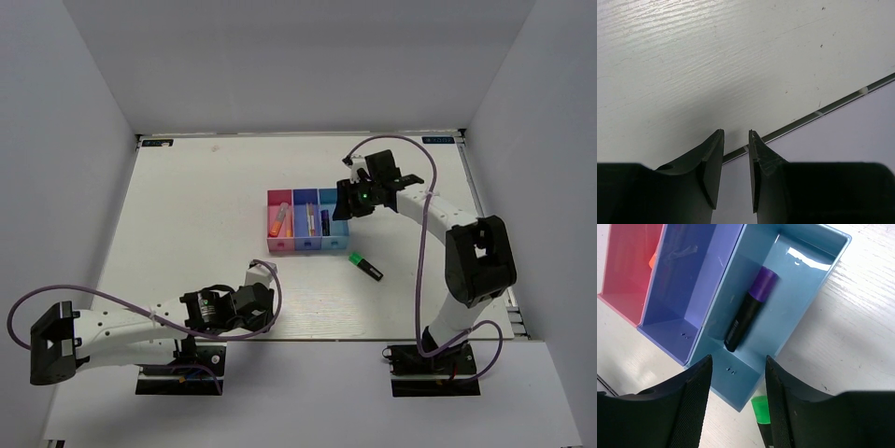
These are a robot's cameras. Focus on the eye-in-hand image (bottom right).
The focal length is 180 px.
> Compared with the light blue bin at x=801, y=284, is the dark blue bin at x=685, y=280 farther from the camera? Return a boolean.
true
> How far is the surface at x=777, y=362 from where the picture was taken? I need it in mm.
It's roughly 229 mm from the lens.
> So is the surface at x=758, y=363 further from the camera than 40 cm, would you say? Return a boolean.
false
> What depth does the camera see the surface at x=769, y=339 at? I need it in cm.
Roughly 22.4 cm from the viewpoint.
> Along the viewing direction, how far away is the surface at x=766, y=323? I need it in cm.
The camera is 22.1 cm from the surface at x=766, y=323.
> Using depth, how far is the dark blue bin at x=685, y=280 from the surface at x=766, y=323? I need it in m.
~0.115 m
